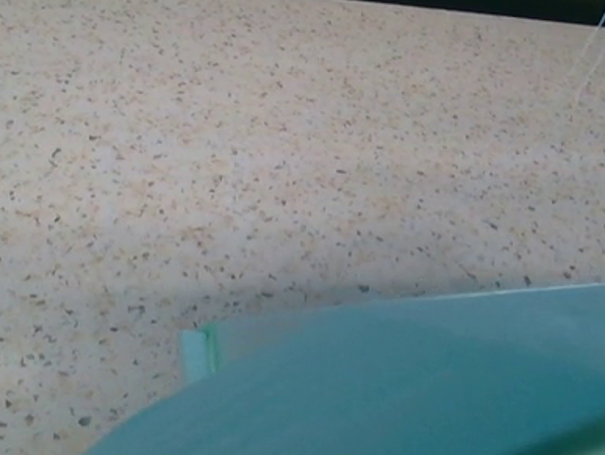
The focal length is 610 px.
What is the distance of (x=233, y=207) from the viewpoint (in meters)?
0.250

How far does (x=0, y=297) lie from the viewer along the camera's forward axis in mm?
196

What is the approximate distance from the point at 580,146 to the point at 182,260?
23.4 centimetres

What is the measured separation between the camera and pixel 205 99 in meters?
0.304

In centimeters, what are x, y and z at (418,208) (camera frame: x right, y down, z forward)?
(5.1, -0.8, 27.3)

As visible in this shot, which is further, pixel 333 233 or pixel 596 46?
pixel 596 46

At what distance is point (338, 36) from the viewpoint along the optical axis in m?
0.380

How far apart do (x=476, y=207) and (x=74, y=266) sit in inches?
6.92

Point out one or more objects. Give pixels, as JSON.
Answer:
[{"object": "paper box", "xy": [325, 444]}]

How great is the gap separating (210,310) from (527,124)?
224 mm

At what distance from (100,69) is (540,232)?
225 mm

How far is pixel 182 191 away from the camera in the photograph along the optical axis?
0.252 meters

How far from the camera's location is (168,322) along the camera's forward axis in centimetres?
20.2

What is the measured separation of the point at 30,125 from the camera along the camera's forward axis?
0.864 feet

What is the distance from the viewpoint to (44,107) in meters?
0.275

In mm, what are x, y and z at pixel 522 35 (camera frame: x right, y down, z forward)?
(151, -132, 434)

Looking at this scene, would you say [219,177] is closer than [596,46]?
Yes
